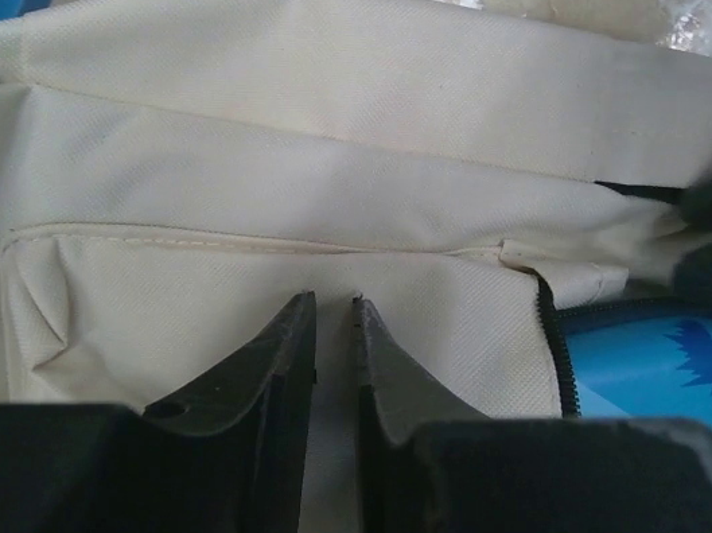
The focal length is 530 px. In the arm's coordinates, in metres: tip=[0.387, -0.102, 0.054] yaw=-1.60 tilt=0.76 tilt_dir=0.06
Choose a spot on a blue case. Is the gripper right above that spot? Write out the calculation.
Blue case: at (664, 368)
Spot straight below the gripper: (333, 310)
Gap right in the picture ≈ 0.092 m
Gap up in the picture ≈ -0.015 m
Picture right, in the arm's axes = (cos(yaw), sin(yaw)) = (cos(-1.60), sin(-1.60)) = (-0.029, -1.000)
Picture up, in the arm's axes = (-sin(yaw), cos(yaw)) = (1.000, -0.029)
Move = gap right * picture right + gap up * picture up = 0.092 * (-0.029, -1.000) + (-0.015) * (1.000, -0.029) = (-0.018, -0.092) m
New position = tip + move = (0.387, -0.102) + (-0.018, -0.092) = (0.369, -0.194) m
Length of the move = sqrt((-0.018)^2 + (-0.092)^2) = 0.094 m
Lined up (within 0.02 m)? 0.094 >= 0.02, so no
